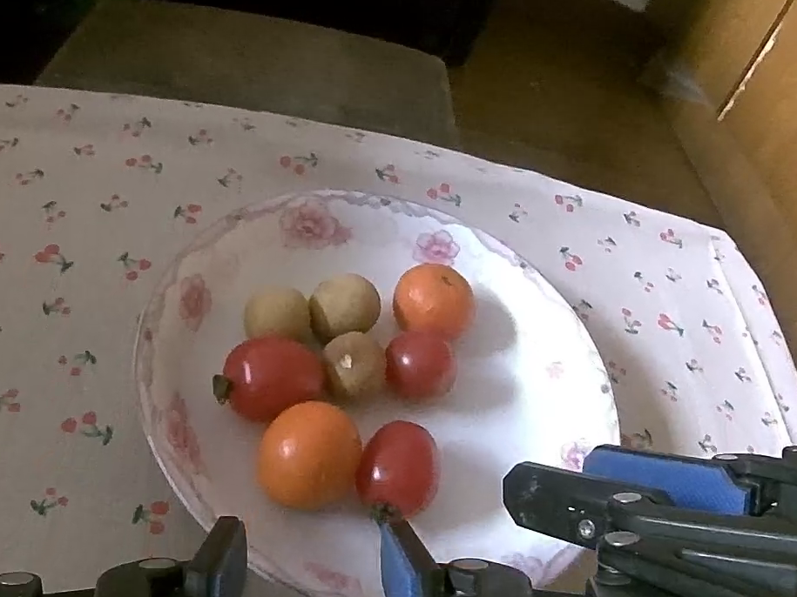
Input: For the white floral plate at (530, 396) and the orange fruit at (307, 455), whose distance to the camera is larger?
[A] the white floral plate
[B] the orange fruit
Output: [A] the white floral plate
Input: Tell me if the orange fruit at (307, 455) would slide into a 50 millimetres opening without touching the sides.
[A] Yes
[B] No
Output: [A] Yes
